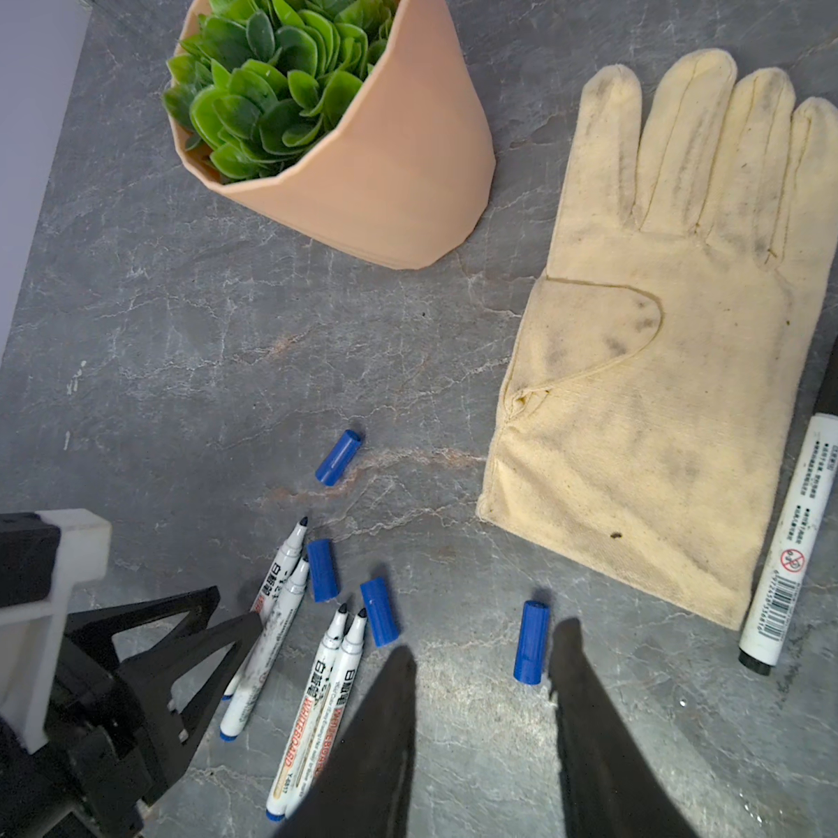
Would the centre of the photo get closer to the cream glove if the cream glove were nudged slightly rightward?
a: no
b: yes
-> a
For the shortest reach from an image edge to the cream glove, should the arm enter from the left or right edge?
a: left
b: right
-> b
